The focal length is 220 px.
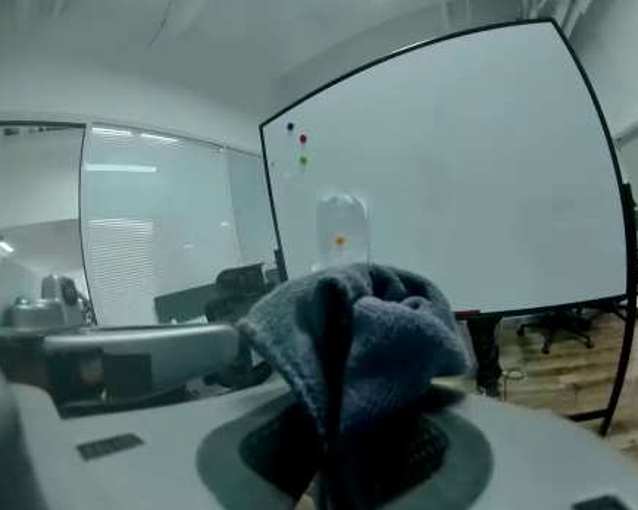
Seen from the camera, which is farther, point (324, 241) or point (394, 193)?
point (324, 241)

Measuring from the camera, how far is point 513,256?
1.526 feet

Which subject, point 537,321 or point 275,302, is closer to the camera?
point 275,302

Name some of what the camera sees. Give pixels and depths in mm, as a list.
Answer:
- cloth (362, 324): 70 mm

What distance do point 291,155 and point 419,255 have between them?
0.624m

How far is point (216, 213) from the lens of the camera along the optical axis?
2.123 m

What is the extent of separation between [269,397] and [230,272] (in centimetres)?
126.0

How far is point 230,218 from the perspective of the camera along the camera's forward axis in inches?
88.06

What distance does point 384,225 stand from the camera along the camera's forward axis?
2.209 feet

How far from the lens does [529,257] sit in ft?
1.440

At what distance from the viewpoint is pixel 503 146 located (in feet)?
1.472

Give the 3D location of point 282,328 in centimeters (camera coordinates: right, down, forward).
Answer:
(-1.2, 2.4, 7.0)

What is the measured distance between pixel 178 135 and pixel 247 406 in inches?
96.63

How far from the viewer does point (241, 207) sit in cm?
236.2

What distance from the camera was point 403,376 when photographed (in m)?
0.066

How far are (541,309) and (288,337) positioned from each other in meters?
0.723

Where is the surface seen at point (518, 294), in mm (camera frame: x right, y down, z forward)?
(545, 106, 463)

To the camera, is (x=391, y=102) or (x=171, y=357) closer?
(x=171, y=357)
